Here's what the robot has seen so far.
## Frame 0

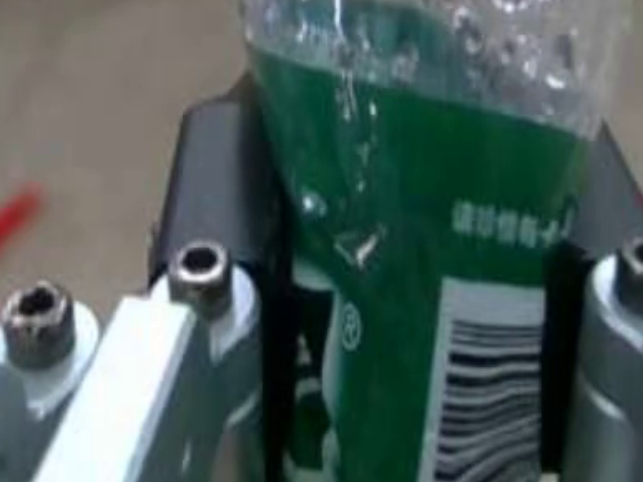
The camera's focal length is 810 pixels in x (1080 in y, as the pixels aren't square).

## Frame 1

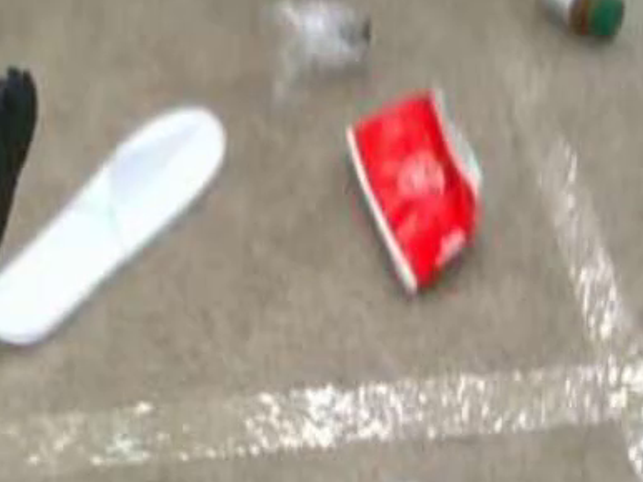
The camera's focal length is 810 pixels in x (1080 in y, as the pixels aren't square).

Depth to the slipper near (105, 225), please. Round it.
~0.8 meters

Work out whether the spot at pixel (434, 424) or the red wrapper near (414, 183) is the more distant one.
The red wrapper near (414, 183)

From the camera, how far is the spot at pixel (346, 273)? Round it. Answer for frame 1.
~0.7 meters

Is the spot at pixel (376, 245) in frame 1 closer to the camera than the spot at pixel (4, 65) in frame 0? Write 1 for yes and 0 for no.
1

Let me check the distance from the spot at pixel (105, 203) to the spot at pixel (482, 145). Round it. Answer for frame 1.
~0.4 meters

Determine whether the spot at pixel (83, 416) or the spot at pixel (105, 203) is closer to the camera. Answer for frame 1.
The spot at pixel (83, 416)

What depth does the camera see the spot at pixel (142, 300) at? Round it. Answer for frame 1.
~0.7 meters

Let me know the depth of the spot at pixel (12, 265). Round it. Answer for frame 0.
~1.2 meters

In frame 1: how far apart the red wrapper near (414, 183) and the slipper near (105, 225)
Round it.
~0.3 meters

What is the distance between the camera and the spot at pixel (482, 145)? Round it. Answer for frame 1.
~0.8 meters

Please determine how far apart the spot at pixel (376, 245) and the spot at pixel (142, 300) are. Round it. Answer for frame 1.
~0.2 meters

